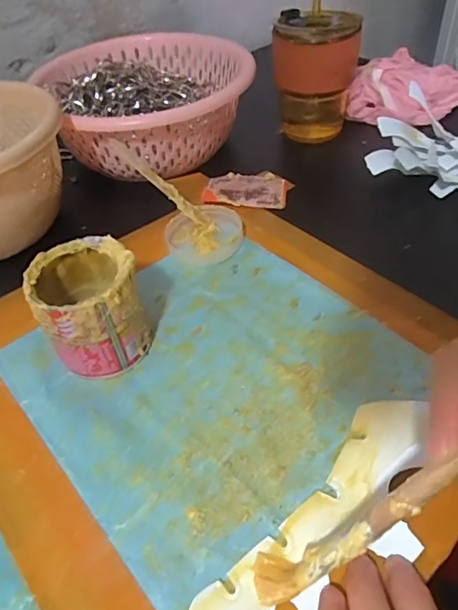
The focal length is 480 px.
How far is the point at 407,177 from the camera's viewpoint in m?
0.453

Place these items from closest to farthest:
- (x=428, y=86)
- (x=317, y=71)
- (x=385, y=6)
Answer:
1. (x=317, y=71)
2. (x=428, y=86)
3. (x=385, y=6)

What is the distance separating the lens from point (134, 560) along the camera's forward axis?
24.8 centimetres

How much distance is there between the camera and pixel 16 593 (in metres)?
0.238

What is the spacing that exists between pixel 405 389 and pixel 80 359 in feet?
0.684

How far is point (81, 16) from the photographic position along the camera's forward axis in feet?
1.816

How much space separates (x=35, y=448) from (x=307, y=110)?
16.38 inches

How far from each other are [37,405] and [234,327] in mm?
143

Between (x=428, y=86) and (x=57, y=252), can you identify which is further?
(x=428, y=86)

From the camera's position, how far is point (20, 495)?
10.77 inches

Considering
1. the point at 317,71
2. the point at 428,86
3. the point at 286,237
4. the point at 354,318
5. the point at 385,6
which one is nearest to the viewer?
the point at 354,318

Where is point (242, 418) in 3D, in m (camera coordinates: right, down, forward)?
(0.008, 0.071, 0.301)

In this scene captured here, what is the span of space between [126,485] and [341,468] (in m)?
0.122

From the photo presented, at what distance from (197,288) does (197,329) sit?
0.043 m

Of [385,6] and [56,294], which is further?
[385,6]

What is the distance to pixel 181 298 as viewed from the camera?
0.374 meters

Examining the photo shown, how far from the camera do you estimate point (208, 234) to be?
0.419 meters

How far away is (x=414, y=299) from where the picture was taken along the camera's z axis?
35.7 centimetres

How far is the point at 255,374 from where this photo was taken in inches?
12.68

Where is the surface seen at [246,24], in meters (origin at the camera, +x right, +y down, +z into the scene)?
(0.025, -0.389, 0.672)

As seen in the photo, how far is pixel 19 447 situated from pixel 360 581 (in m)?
0.205

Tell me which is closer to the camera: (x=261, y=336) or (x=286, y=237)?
(x=261, y=336)

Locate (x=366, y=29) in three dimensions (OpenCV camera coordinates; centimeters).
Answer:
(24.0, -48.4, 84.9)
